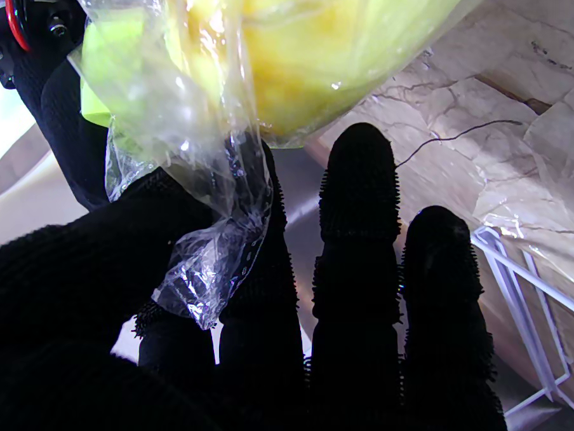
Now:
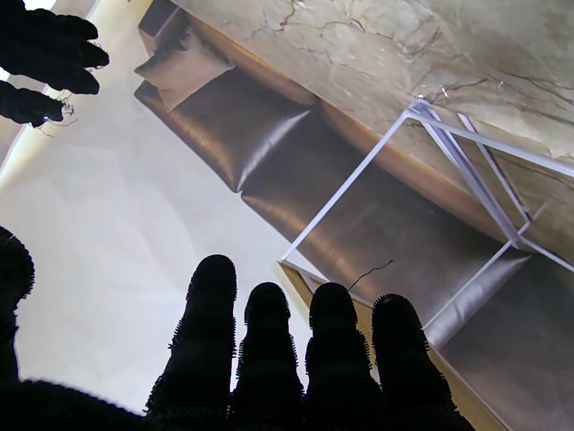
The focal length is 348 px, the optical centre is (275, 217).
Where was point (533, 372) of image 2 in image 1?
out of view
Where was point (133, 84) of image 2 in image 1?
hidden
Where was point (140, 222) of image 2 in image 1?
hidden
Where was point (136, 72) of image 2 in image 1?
hidden
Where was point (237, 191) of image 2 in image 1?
hidden
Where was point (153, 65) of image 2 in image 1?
hidden
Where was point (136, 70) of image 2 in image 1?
hidden
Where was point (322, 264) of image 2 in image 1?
hidden
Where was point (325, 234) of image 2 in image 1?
hidden
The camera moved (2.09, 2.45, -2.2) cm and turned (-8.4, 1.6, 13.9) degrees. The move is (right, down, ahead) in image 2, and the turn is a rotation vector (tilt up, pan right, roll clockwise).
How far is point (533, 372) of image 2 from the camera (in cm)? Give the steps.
Same point in image 1: out of view, so can't triangulate
Depth ≈ 40.8 cm
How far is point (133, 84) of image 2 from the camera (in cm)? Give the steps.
Same point in image 1: hidden, so can't triangulate
Depth ≈ 77.7 cm
